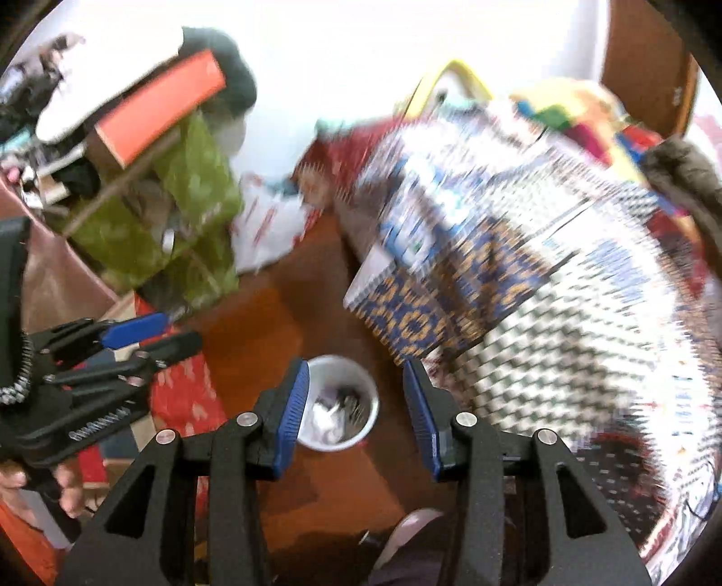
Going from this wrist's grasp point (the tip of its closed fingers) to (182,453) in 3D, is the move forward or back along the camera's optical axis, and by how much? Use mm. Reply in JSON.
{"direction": "back", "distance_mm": 67}

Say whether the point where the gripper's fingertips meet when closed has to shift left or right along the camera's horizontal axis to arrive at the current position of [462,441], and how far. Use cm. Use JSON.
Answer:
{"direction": "right", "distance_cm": 3.1}

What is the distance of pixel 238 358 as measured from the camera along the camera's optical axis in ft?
2.565

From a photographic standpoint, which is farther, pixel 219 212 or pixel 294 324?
pixel 294 324

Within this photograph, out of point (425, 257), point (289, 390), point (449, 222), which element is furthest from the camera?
point (425, 257)

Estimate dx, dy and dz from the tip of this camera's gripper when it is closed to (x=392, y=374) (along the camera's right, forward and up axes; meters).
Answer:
(0.105, 0.579, -0.165)

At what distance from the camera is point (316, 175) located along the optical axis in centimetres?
54.2

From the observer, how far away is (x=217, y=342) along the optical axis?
0.815m

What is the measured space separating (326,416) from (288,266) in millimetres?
519

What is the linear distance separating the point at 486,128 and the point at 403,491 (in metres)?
0.850

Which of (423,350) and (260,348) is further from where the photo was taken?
(260,348)

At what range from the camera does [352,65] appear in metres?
0.800

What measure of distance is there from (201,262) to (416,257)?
66.8 centimetres

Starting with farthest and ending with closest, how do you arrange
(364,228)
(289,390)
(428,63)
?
(428,63)
(364,228)
(289,390)

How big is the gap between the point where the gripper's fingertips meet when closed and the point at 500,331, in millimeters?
228

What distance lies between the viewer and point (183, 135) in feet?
1.322

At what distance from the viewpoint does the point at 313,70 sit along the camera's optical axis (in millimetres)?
767

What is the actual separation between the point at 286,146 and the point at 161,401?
0.990 meters

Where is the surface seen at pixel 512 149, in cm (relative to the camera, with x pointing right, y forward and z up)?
(30.0, 40.3, 27.8)

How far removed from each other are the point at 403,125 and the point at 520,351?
37.8 centimetres

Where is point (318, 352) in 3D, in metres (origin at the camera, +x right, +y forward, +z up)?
(-0.094, 0.764, -0.153)

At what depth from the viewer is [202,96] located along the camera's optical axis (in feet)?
1.196

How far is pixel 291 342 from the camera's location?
0.790 meters

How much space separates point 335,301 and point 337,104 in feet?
2.601

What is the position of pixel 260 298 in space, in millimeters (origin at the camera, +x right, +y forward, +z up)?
(-302, 881, -1)

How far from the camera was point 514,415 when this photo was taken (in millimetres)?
271

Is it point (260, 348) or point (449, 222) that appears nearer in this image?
point (449, 222)
